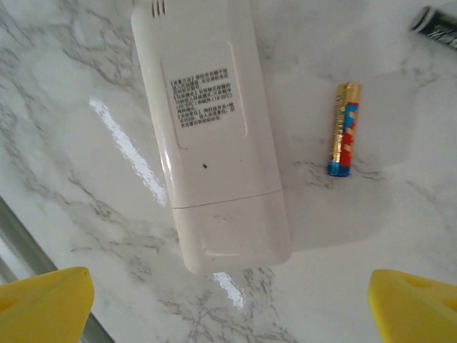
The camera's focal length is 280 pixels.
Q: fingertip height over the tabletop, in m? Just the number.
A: 0.054
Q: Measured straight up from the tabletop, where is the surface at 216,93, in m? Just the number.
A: 0.017
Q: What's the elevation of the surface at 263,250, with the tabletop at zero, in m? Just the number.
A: 0.016
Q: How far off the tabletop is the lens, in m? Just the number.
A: 0.141
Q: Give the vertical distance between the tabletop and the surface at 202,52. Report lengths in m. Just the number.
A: 0.016
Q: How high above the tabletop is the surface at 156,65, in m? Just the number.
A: 0.018
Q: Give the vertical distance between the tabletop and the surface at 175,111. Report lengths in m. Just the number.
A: 0.018
